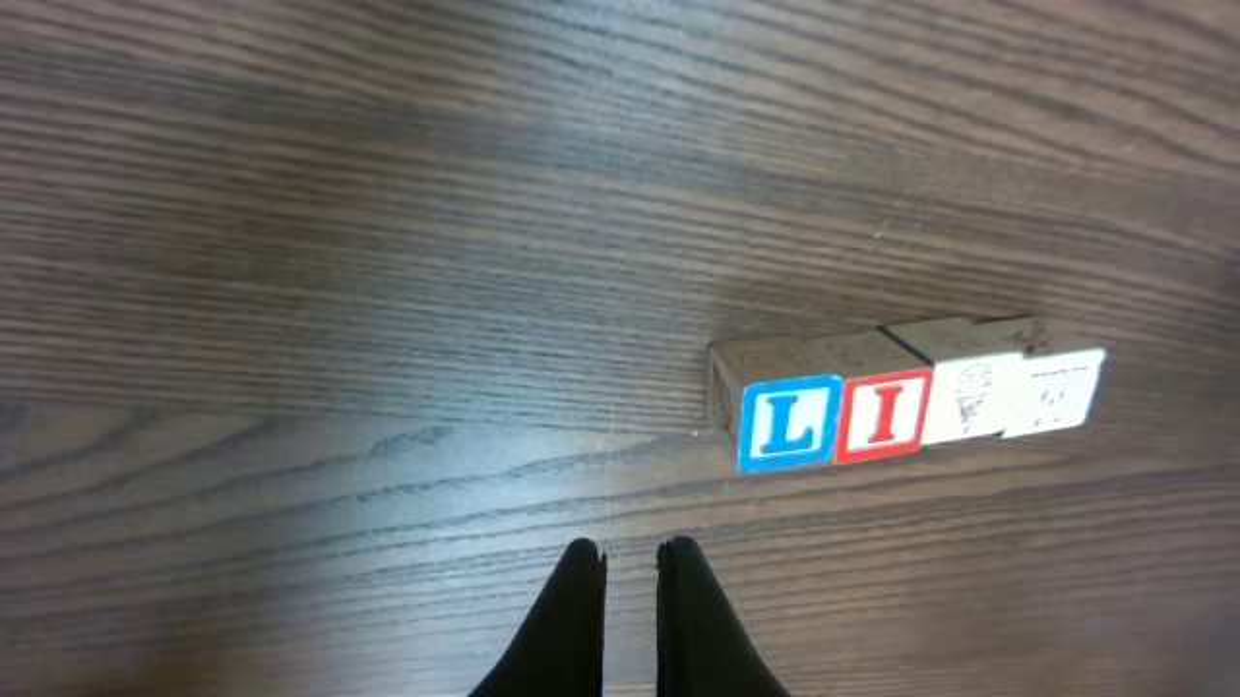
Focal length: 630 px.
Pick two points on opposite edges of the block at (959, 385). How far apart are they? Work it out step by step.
Physical span ≈ 3.9 cm
Endpoints: (950, 319), (966, 436)
Span in pixels = sqrt((966 - 950)^2 + (436 - 319)^2) = 118 px
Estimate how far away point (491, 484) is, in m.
0.21
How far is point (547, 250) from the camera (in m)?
0.18
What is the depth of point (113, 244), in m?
0.15
